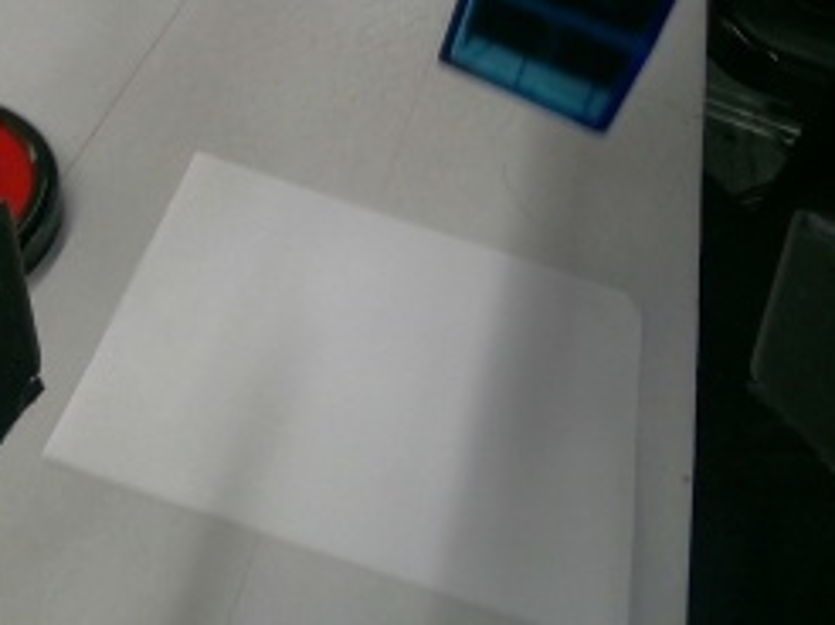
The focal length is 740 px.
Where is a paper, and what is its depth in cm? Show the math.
Pixel: (358, 388)
Endpoints: (123, 306), (632, 475)
Size in the image = sqrt((632 - 123)^2 + (475 - 306)^2) = 536 px
Real size ≈ 14.7 cm
Depth = focal length * real size / size in the image = 740 * 14.7 / 536 = 20.3 cm
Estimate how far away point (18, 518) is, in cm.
17.0
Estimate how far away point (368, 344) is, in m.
0.209
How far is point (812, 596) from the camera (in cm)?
19.6
